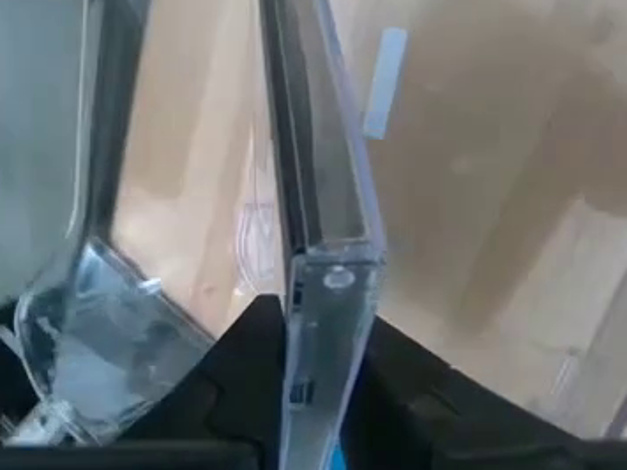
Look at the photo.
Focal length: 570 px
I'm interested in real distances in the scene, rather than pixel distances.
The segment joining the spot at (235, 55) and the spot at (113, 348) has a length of 18 cm.
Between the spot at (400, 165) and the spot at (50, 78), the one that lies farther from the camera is the spot at (50, 78).
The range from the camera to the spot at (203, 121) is 25 cm.
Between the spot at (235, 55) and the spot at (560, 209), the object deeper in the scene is the spot at (235, 55).
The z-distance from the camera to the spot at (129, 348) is 31 cm.
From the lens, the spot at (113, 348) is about 31 cm away.
